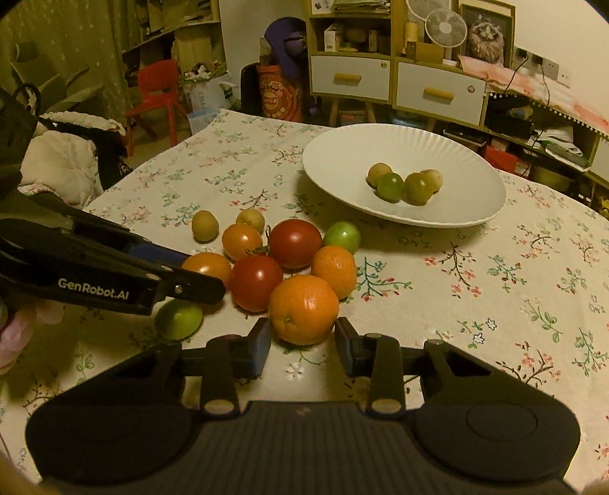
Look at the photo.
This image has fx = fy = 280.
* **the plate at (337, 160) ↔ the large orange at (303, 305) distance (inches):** 8
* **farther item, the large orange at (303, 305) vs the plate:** plate
